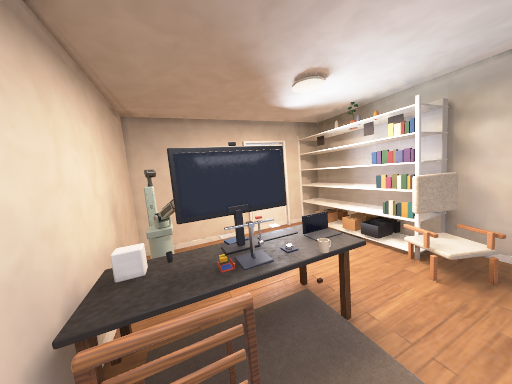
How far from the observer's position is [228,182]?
1.72 metres

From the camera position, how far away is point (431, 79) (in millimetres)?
2972

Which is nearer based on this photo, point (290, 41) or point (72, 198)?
point (72, 198)

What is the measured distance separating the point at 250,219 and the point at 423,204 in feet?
10.22

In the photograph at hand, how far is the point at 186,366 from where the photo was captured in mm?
1465

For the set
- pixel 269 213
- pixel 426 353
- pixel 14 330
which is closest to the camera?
pixel 14 330

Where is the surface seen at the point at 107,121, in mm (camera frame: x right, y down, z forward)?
(-2066, -981, 2647)

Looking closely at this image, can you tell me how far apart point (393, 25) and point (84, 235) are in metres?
3.24

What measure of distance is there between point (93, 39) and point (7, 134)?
3.792ft

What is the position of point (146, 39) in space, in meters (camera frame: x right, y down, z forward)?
(-0.931, -1.297, 1.619)

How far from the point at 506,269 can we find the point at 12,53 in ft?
16.18

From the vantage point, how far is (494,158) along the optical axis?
2492 millimetres

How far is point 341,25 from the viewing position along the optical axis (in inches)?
64.95

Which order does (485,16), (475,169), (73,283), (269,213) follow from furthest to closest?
(269,213) → (475,169) → (485,16) → (73,283)

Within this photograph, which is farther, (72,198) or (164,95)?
(164,95)

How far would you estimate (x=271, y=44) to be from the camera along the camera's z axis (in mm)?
1821

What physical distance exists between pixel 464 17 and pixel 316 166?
12.291 ft

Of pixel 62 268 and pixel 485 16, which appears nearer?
pixel 62 268

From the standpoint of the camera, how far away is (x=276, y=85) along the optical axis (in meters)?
2.72

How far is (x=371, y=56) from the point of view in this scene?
217.7cm

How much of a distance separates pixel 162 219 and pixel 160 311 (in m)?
1.42

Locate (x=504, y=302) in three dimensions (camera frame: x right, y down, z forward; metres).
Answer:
(2.404, 1.069, 1.841)

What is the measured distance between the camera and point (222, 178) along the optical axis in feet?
5.55
